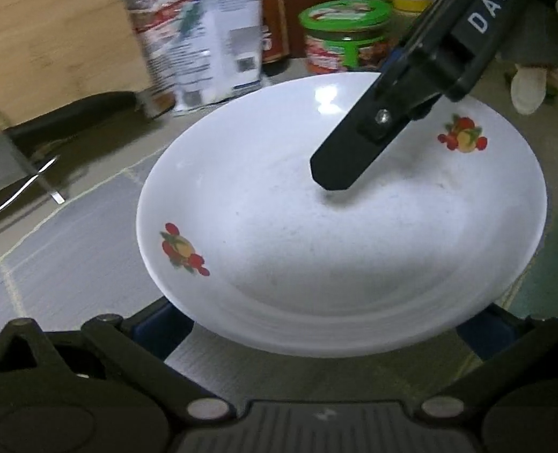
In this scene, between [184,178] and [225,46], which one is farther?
[225,46]

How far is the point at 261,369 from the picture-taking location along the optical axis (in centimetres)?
20.7

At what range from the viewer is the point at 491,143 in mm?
155

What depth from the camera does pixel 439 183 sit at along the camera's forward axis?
6.97 inches

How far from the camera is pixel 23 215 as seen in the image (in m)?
0.327

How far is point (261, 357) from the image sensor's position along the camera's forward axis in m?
0.212

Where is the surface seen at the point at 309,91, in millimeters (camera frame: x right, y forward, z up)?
(17, 220, 77)

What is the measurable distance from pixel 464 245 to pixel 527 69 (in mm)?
90

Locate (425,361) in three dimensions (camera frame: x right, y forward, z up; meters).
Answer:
(0.076, 0.194, -0.073)

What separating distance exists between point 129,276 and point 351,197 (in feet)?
0.545

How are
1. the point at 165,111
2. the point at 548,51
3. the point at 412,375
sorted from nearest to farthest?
1. the point at 548,51
2. the point at 412,375
3. the point at 165,111

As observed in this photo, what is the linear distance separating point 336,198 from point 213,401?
0.134 meters

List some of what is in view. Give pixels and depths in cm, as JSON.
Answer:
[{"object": "grey mat", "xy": [78, 244], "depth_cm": 29.1}]

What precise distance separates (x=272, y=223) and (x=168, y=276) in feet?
0.205

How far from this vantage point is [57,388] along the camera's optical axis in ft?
0.206

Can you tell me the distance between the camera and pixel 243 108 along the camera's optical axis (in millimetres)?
212

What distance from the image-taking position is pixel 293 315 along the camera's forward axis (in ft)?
0.467

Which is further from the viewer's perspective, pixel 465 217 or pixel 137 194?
pixel 137 194
